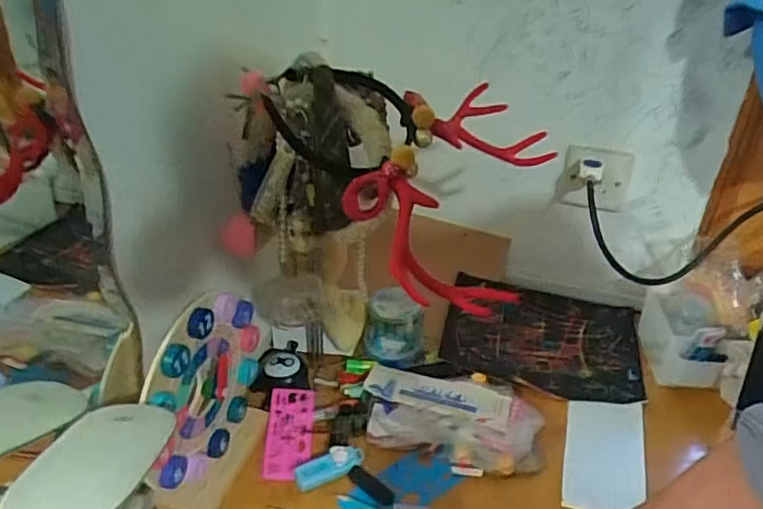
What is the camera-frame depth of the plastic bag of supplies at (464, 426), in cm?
71.4
